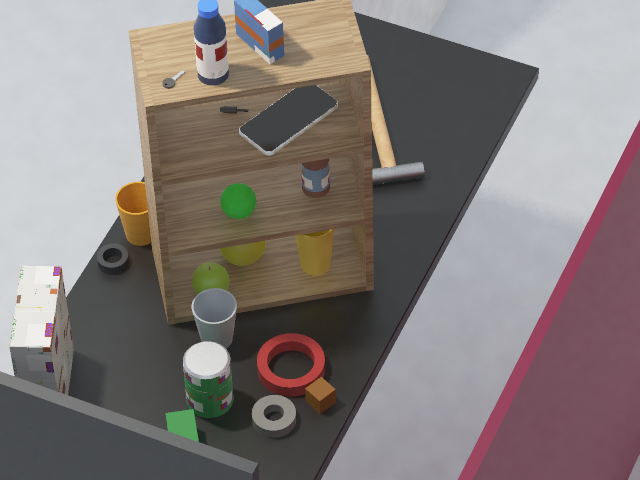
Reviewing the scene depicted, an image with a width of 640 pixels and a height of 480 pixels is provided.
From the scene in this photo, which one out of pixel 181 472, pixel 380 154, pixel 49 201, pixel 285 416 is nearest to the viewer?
pixel 181 472

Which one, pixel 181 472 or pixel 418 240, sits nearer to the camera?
pixel 181 472

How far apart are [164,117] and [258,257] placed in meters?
0.340

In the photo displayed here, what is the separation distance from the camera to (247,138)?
4368 millimetres

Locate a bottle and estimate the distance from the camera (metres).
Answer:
(210, 44), 4.151 metres

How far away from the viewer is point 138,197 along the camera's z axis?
469.1 centimetres

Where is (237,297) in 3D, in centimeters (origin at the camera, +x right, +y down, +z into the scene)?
(-13.4, 9.3, 461.2)

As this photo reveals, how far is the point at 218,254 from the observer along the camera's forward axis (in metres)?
4.671

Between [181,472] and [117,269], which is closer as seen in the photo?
[181,472]

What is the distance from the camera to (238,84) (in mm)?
4219

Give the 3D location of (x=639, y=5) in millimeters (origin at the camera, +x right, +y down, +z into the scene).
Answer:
(700, -514, 6225)

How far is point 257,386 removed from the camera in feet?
14.803

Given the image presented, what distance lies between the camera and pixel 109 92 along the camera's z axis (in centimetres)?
609.6

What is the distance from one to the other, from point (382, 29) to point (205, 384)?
2.944 ft

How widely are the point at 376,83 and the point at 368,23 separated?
14.5 cm

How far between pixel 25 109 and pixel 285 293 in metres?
1.606

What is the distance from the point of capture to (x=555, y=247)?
19.001 ft

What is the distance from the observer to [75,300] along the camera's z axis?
4.633 m

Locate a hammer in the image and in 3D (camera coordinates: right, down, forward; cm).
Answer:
(385,147), at (11.1, -15.6, 479.6)
